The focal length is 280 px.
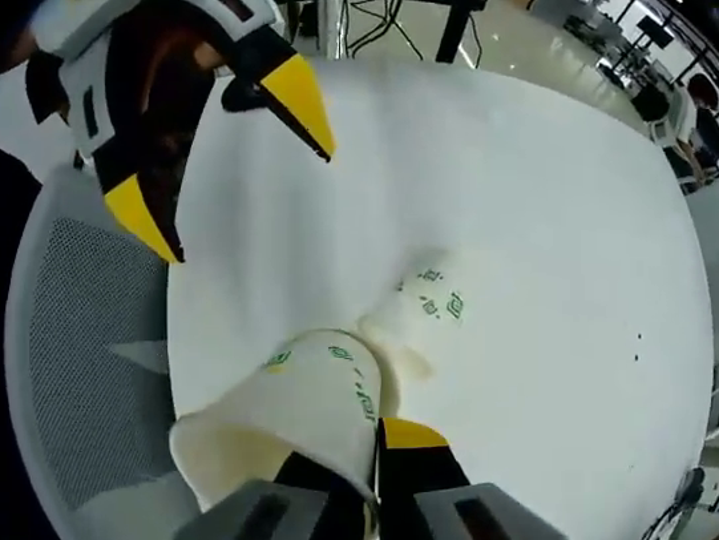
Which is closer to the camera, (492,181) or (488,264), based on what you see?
(488,264)

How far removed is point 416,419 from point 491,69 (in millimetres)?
2217

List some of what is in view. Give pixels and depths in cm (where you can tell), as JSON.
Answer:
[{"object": "cup wall", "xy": [305, 405], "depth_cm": 6.8}, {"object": "grey mesh office chair", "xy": [79, 338]}, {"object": "round white table", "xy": [570, 205], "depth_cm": 29.3}]

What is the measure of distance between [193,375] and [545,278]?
1.267 ft

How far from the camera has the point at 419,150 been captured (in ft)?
0.971

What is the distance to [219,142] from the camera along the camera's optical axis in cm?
29.1

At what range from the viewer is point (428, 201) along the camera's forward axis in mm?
279

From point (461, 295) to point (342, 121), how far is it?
0.246 m

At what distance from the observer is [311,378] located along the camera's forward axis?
8.3 centimetres

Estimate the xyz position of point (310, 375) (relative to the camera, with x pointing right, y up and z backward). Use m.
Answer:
(-0.016, -0.034, -0.085)

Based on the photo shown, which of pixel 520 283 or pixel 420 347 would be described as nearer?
pixel 420 347

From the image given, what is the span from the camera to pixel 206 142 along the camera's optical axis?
0.292m

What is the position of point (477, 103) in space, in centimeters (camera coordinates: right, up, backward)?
(17.0, 24.8, -32.9)

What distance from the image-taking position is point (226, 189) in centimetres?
27.4

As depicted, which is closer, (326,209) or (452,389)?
(452,389)

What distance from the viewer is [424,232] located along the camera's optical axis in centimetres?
26.9

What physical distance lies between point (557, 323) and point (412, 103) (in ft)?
1.078

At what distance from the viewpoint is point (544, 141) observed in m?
0.321
